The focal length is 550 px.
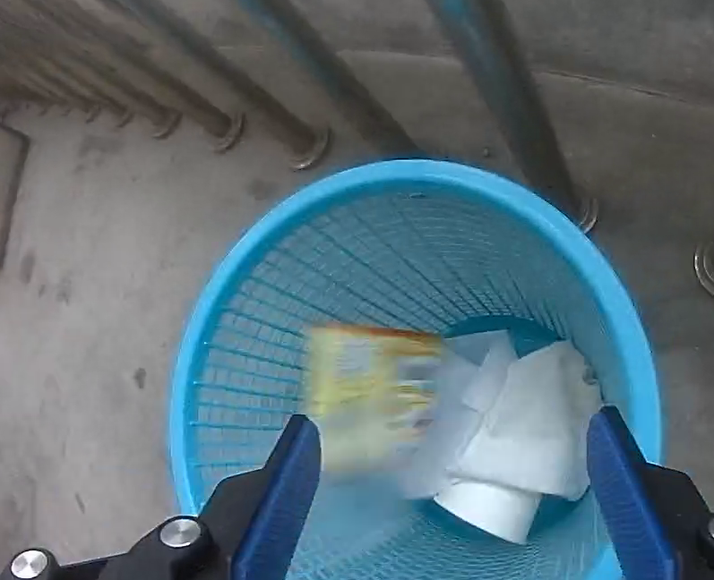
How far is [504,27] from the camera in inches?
9.13

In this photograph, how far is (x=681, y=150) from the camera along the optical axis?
15.33 inches

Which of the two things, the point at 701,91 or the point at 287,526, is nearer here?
the point at 287,526

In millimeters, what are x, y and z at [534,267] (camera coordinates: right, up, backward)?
(90, 12, -271)

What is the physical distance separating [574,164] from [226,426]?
347 millimetres

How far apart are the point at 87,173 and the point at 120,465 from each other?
51.5 cm

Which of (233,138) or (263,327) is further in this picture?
(233,138)

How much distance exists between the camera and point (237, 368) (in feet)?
1.043

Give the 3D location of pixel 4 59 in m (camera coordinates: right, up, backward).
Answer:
(-0.694, 0.425, -0.831)

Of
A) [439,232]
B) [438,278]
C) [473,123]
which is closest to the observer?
[439,232]

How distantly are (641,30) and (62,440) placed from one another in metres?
0.875

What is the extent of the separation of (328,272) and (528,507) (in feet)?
0.651

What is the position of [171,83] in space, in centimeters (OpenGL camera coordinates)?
(-22.3, 23.5, -58.6)

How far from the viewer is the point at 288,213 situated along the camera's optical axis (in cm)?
28.2

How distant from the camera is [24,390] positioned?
0.825 meters

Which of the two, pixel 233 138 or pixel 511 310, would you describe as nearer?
pixel 511 310

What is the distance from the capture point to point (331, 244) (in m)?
0.311

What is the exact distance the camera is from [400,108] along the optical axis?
0.549 metres

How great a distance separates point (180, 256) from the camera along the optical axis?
67.4 cm

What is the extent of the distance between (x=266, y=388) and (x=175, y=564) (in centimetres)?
26.4

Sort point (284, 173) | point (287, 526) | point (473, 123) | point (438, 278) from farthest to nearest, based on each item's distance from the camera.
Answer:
point (284, 173) > point (473, 123) > point (438, 278) > point (287, 526)

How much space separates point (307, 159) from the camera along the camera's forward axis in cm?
59.2

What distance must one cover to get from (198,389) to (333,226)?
0.117 metres
